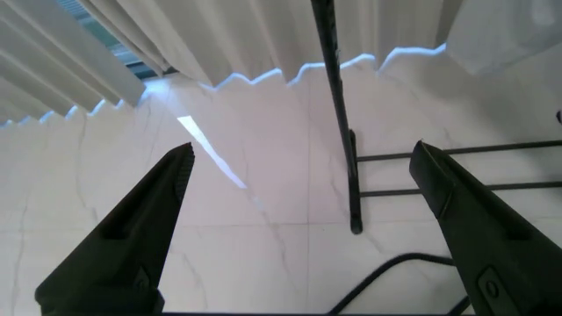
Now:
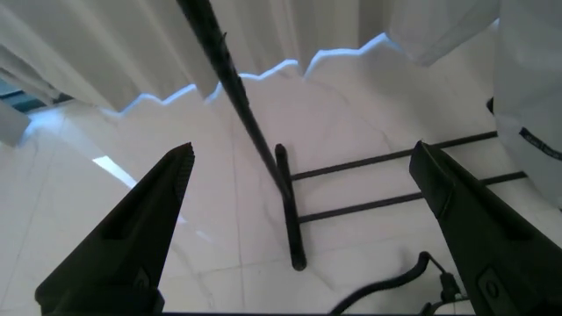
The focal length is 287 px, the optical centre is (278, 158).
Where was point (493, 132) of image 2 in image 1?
[557, 142]
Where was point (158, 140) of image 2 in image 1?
[245, 114]
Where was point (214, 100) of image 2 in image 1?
[295, 84]
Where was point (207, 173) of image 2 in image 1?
[285, 146]
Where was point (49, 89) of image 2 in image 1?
[163, 63]
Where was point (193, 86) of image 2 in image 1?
[278, 70]
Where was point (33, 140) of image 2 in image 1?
[147, 104]
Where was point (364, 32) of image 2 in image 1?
[441, 33]
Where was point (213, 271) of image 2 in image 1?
[286, 224]
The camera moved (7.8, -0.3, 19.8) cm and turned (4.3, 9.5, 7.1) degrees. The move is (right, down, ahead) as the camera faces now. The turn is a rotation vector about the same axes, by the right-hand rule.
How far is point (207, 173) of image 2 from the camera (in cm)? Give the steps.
Same point in image 1: (285, 146)
Lens distortion: small
Corrected for the turn = (285, 146) rotated by (-4.3, -9.5, -7.1) degrees = (237, 170)
Disparity in x = 237 - 207 = 30 px
Pixels from centre = 237 - 278 = -41 px
Depth = (focal length * move right - pixels from centre * move ahead) / disparity = (287 * 7.8 - (-41) * 19.8) / 30 = (2238.6 - (-811.8)) / 30 = 3050.4 / 30 = 101.7 cm
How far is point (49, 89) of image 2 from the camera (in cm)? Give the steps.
Same point in image 1: (163, 63)
Lens distortion: small
Corrected for the turn = (163, 63) rotated by (-4.3, -9.5, -7.1) degrees = (96, 98)
Disparity in x = 96 - 49 = 47 px
Pixels from centre = 96 - 278 = -182 px
Depth = (focal length * move right - pixels from centre * move ahead) / disparity = (287 * 7.8 - (-182) * 19.8) / 47 = (2238.6 - (-3603.6)) / 47 = 5842.2 / 47 = 124.3 cm
